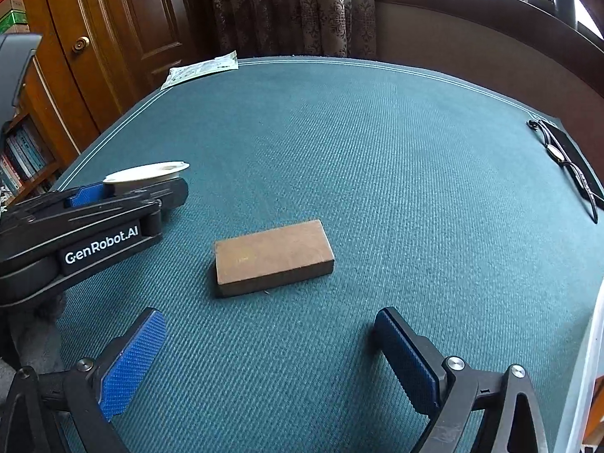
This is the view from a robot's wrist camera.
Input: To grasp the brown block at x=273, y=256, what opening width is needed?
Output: approx. 30 mm
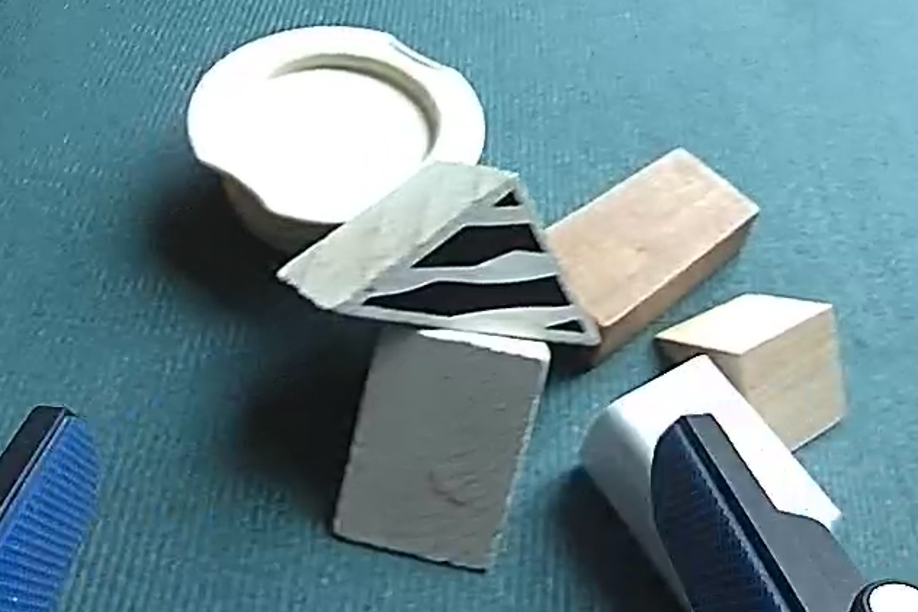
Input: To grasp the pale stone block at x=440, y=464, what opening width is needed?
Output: approx. 30 mm
